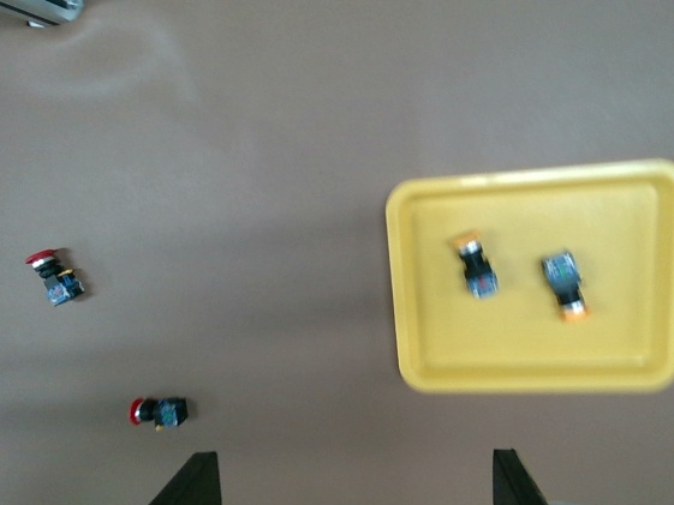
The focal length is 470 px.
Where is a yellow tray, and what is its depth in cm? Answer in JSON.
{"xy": [620, 215], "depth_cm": 53.5}
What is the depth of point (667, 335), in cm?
53.6
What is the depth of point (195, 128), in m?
0.60
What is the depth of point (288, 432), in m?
0.68
